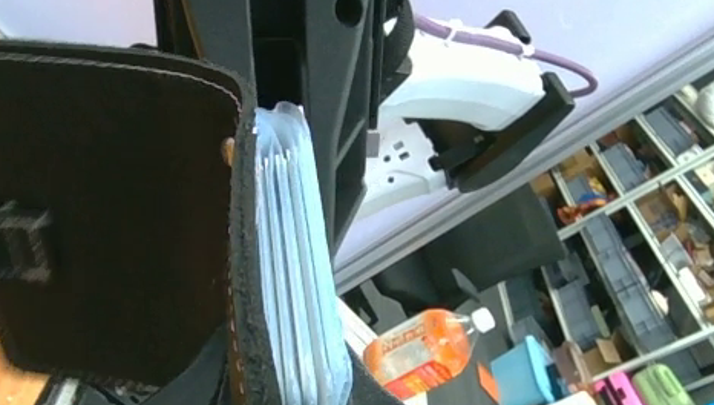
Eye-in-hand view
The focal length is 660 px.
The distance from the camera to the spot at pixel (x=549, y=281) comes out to 5.280 m.
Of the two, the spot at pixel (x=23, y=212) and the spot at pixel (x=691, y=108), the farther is the spot at pixel (x=691, y=108).
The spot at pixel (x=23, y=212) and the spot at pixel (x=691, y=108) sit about 6.190 m from each other.
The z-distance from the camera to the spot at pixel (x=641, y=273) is 4.993 m.
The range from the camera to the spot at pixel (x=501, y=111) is 0.496 m.
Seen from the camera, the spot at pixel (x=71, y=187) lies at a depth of 0.139 m.
